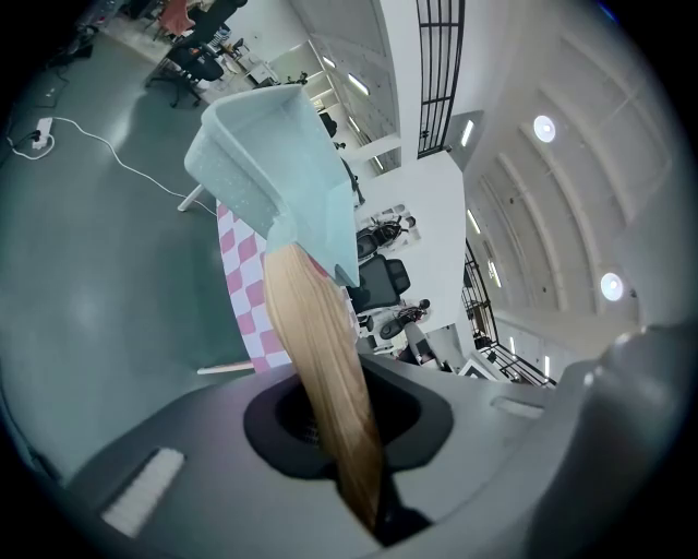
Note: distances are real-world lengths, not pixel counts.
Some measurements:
pixel (372, 171) distance from pixel (380, 144) ... 214.6cm.
pixel (372, 171) distance from lens ... 503.6cm.
measured depth of pixel (248, 318) ... 46.2cm.
distance to pixel (380, 144) minus distance to pixel (208, 246) ... 202.6cm.
closer one (pixel (233, 276), pixel (206, 221)) ... Pixel (233, 276).
pixel (424, 356) depth from viewpoint ... 24.7cm.
Euclidean distance pixel (233, 276) to pixel (424, 356) ... 56.1cm.
